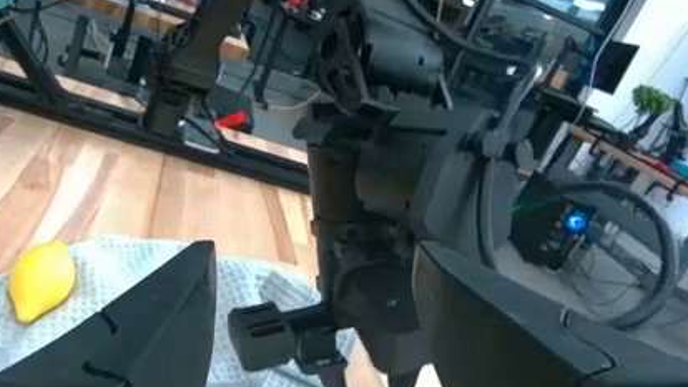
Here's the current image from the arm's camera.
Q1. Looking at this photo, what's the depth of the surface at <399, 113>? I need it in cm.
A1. 28.1 cm

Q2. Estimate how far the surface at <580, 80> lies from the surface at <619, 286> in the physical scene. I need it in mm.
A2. 1620 mm

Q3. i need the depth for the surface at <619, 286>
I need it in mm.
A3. 3821 mm

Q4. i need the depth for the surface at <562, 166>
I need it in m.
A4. 3.885 m

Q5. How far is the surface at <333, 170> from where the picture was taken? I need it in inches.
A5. 12.6 in

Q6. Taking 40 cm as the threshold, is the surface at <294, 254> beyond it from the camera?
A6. yes

